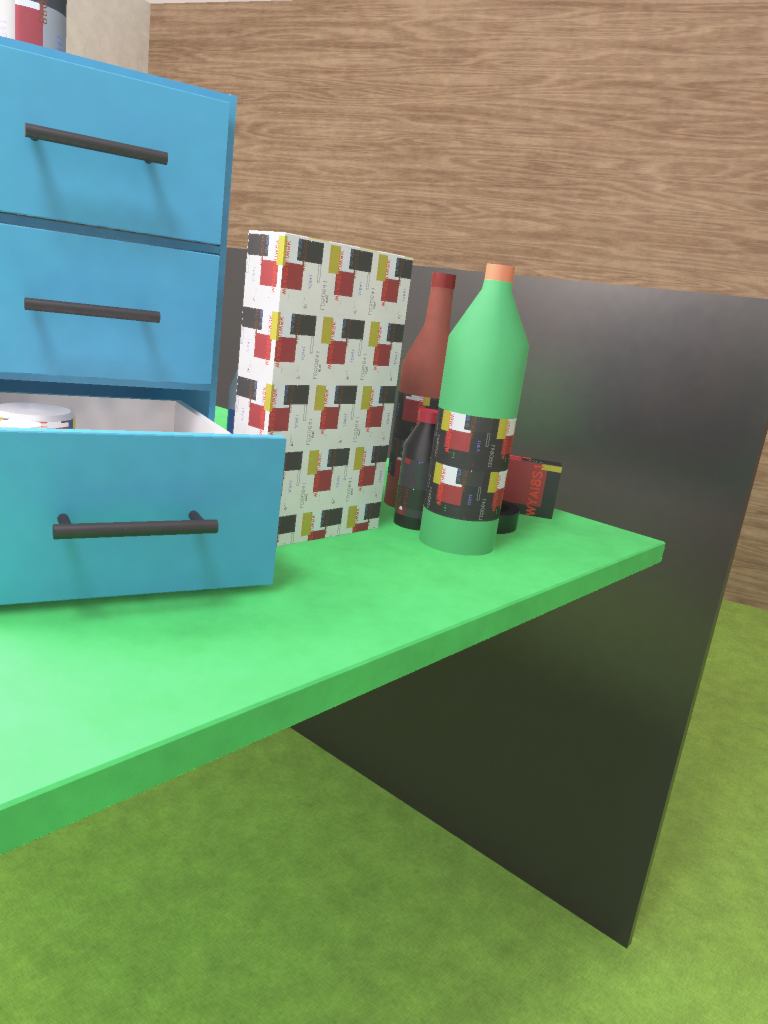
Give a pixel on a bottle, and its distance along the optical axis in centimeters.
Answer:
(476, 421), 81.2 centimeters

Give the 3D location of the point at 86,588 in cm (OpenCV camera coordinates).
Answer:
(-23.1, 6.0, 59.5)

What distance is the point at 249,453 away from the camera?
627mm

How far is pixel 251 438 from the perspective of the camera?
62.4cm

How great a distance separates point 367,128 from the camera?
12.467 feet

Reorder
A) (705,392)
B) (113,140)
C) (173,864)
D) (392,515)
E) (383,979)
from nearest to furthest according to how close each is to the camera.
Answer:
1. (113,140)
2. (392,515)
3. (705,392)
4. (383,979)
5. (173,864)

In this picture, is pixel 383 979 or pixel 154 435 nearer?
pixel 154 435

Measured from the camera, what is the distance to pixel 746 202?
3205mm

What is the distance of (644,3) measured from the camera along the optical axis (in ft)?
10.546

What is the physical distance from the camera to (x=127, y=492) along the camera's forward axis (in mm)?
588

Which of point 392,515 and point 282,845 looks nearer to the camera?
point 392,515

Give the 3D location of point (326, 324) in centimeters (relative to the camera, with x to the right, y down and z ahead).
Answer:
(-5.7, -18.7, 76.2)

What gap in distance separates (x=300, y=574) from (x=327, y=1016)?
0.926 meters

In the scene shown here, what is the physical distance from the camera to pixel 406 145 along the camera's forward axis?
3.738 m

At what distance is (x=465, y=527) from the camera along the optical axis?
2.766 feet

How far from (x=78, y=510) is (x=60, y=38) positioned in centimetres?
61.4

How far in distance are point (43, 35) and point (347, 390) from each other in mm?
516

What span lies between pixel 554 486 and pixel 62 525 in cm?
68.3
